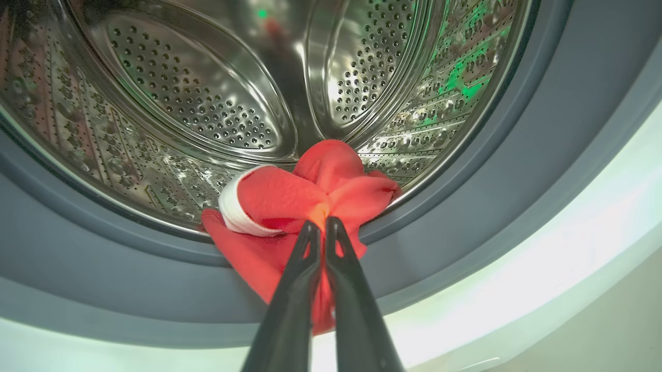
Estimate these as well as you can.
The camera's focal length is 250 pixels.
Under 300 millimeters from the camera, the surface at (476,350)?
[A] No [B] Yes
[B] Yes
